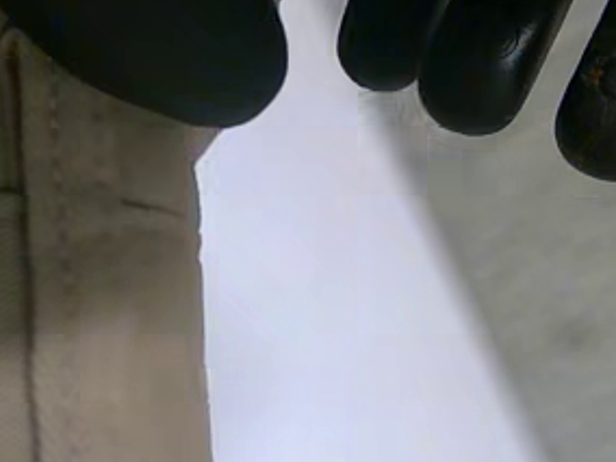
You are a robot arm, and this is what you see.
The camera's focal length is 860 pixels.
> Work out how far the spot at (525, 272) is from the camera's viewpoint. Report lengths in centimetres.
I'd say 66.9 cm.
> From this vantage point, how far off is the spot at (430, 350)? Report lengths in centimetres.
Looks like 61.6 cm.
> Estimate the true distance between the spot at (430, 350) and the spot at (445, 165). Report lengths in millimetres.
Roughly 165 mm in a straight line.
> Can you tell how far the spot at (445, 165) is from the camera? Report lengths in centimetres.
Estimated at 70.3 cm.
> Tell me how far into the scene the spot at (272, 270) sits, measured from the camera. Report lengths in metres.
That's 0.504 m.
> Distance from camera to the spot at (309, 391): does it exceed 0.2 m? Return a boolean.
True
